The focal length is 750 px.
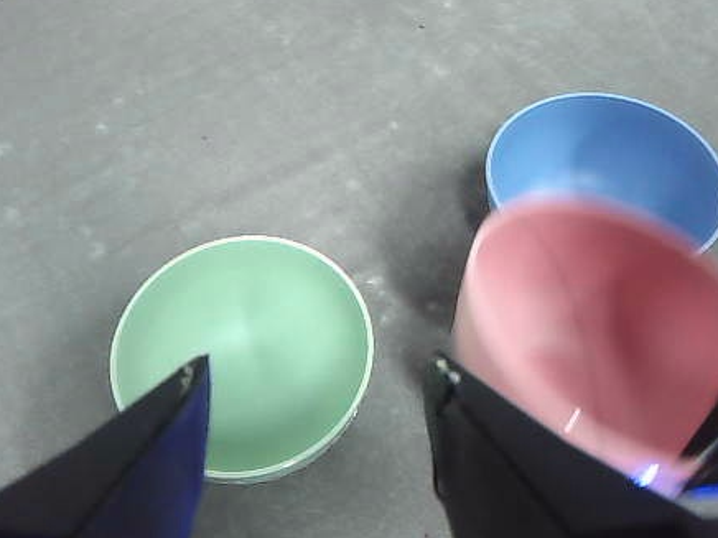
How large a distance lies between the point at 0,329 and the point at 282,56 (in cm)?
33.0

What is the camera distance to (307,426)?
44.7 centimetres

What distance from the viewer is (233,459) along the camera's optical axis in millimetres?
427

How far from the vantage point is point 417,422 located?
47.9 centimetres

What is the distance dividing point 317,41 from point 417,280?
0.267 meters

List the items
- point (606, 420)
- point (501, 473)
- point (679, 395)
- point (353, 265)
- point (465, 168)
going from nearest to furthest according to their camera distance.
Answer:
point (501, 473)
point (679, 395)
point (606, 420)
point (353, 265)
point (465, 168)

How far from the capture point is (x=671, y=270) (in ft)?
1.162

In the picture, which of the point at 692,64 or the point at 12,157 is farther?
the point at 692,64

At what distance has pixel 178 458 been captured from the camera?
109 millimetres

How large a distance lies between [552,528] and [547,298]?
1.063ft

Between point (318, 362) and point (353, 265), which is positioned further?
point (353, 265)

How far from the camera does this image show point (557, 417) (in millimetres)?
318

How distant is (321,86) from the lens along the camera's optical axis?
640 mm

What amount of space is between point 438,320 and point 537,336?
4.83 inches

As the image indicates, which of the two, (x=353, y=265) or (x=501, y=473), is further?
(x=353, y=265)

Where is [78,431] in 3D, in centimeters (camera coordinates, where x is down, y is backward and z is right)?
(10.4, -47.6, -17.9)

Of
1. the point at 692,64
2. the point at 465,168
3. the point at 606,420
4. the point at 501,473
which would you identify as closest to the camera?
the point at 501,473

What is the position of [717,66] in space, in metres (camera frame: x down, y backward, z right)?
(-0.171, -0.640, 0.300)

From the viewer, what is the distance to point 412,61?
654mm

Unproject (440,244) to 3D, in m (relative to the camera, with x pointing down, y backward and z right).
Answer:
(-0.018, -0.551, 0.060)

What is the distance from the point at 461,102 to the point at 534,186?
0.113 metres

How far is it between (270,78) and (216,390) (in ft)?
0.963

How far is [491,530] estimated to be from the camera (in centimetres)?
10.1
